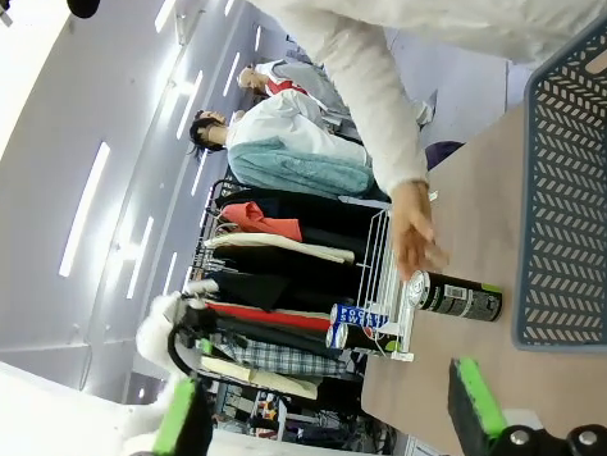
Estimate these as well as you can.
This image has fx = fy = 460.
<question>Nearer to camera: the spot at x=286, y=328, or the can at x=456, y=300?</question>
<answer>can at x=456, y=300</answer>
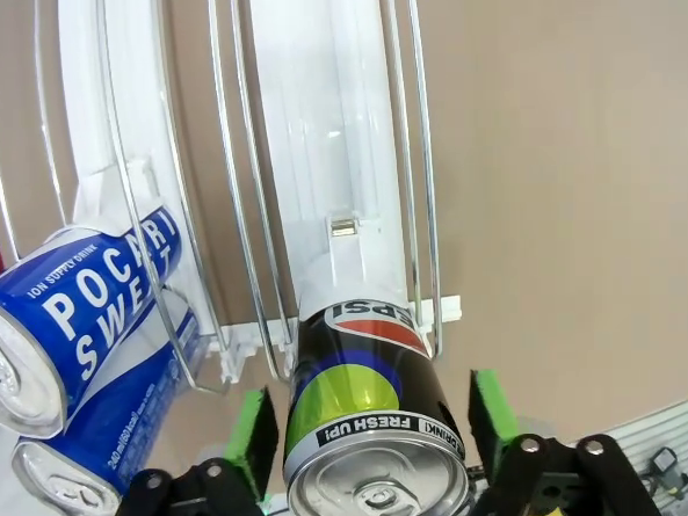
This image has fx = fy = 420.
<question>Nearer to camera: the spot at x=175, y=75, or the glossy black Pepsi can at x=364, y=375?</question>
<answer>glossy black Pepsi can at x=364, y=375</answer>
